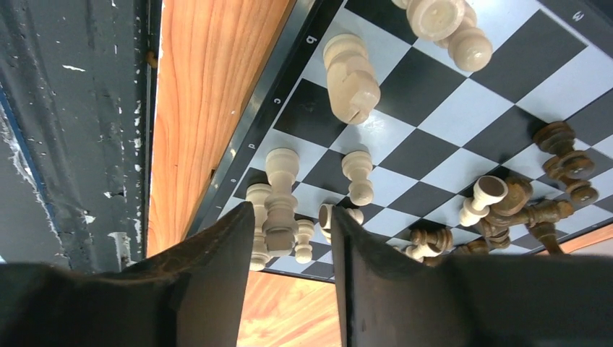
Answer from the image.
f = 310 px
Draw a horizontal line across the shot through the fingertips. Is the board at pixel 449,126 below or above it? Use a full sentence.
The board at pixel 449,126 appears above the fingertips in the shot.
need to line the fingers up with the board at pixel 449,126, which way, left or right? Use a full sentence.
The board at pixel 449,126 is positioned to the gripper's right.
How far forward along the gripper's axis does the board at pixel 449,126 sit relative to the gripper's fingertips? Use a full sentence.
Projected onto the approach axis, the distance from the fingertips to the board at pixel 449,126 comes to 3.3 centimetres.
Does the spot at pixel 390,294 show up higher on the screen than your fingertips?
No.
